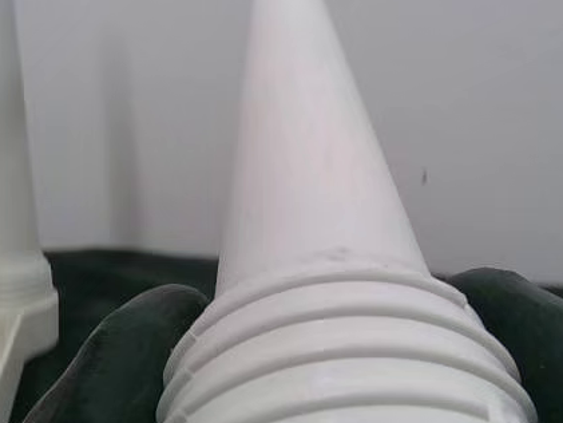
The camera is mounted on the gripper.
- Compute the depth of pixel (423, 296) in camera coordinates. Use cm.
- 6.5 centimeters
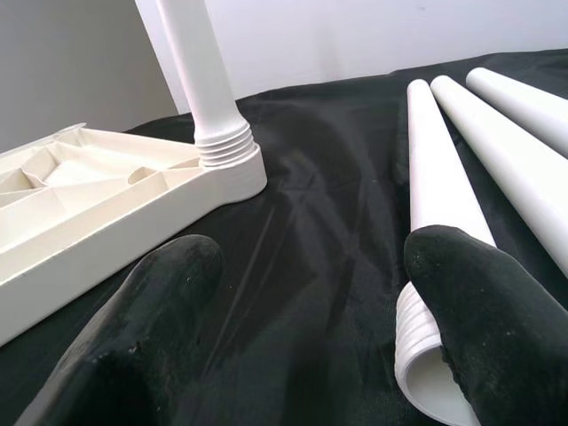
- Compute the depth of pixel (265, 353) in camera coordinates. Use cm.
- 14.5 centimeters
